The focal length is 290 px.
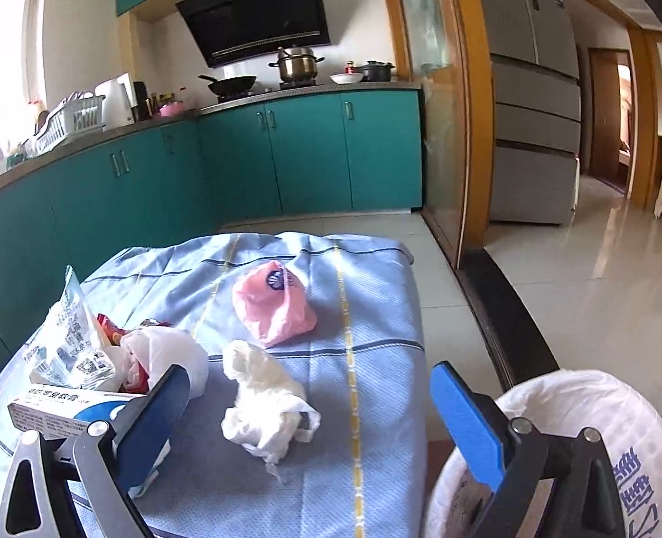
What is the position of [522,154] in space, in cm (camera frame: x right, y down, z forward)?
(107.6, -64.8, 128.8)

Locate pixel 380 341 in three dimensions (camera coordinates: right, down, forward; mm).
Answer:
(43, 62, 244)

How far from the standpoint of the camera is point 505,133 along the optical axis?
1247mm

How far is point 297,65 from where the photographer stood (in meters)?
1.443

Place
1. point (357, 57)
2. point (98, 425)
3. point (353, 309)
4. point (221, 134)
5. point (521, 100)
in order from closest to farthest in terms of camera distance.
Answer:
point (98, 425), point (353, 309), point (521, 100), point (221, 134), point (357, 57)

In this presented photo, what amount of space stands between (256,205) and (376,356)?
5.386ft

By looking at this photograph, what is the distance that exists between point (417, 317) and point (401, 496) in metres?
0.173

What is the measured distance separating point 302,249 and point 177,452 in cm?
28.7

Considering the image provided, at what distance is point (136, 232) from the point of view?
0.991 metres

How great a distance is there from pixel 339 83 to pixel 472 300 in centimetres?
128.8

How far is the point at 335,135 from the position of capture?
4.893ft

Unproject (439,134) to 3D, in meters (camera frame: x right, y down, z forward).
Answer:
(0.522, -0.641, 1.227)

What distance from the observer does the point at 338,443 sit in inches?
6.67

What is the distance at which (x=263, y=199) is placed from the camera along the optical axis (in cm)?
170.6

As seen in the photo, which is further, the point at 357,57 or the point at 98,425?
the point at 357,57

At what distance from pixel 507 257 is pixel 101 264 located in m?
1.731

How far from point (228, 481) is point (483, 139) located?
4.339 ft

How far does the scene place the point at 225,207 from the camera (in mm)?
1727

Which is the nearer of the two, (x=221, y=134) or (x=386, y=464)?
(x=386, y=464)

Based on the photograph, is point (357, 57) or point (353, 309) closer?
point (353, 309)

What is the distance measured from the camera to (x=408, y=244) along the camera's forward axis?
1418 mm

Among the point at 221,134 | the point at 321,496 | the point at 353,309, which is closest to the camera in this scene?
the point at 321,496

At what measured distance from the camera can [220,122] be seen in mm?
1448
